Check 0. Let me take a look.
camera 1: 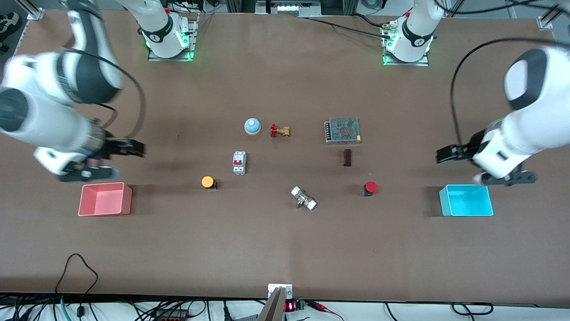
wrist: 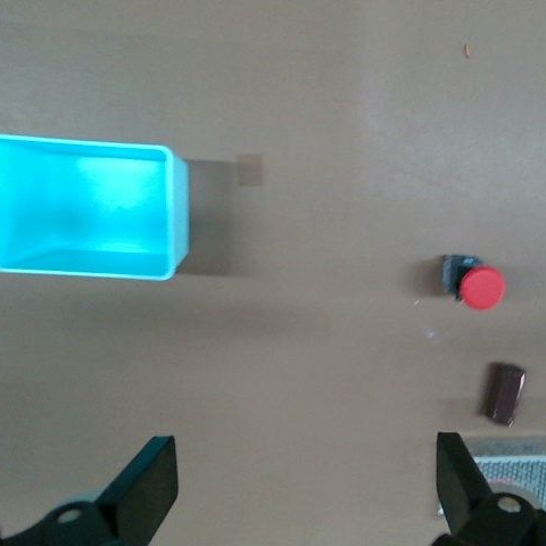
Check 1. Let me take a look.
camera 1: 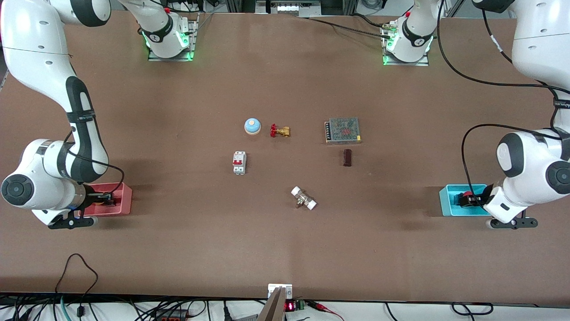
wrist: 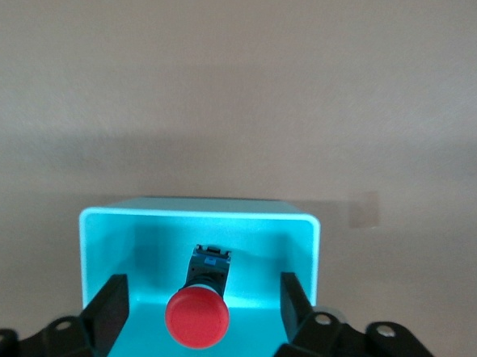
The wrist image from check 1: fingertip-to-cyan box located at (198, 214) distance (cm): 5.0
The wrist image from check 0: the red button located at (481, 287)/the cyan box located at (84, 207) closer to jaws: red button
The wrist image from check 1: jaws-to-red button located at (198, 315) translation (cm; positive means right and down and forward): -0.5, 2.8, 1.8
